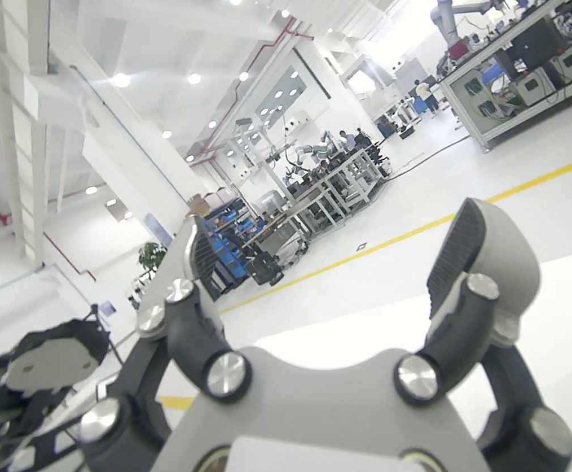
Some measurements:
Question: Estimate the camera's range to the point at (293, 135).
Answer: That's 5917 mm.

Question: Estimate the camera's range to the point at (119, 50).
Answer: That's 4311 mm.

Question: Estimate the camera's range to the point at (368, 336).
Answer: That's 447 mm.

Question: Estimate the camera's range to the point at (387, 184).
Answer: That's 4111 mm.

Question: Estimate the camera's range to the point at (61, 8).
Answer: That's 3463 mm.

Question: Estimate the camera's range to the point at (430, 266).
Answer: That's 1639 mm.

